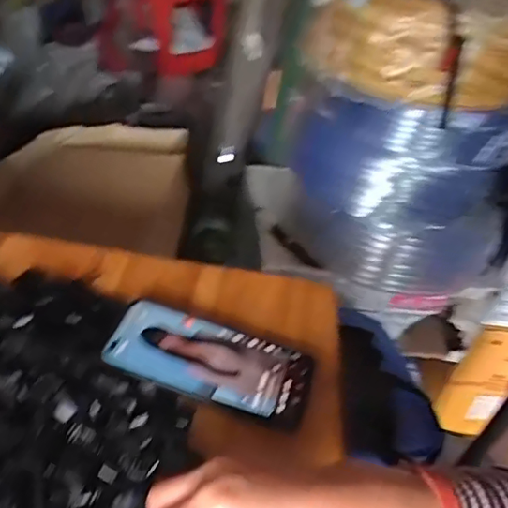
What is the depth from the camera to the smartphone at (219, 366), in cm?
44.6
